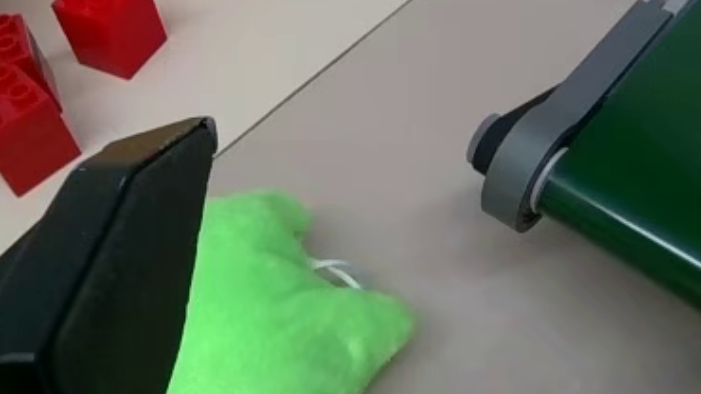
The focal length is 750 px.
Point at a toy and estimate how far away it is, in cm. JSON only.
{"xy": [105, 10], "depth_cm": 31.9}
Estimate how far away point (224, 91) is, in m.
0.333
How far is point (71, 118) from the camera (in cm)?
32.6
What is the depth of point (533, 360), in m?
0.242
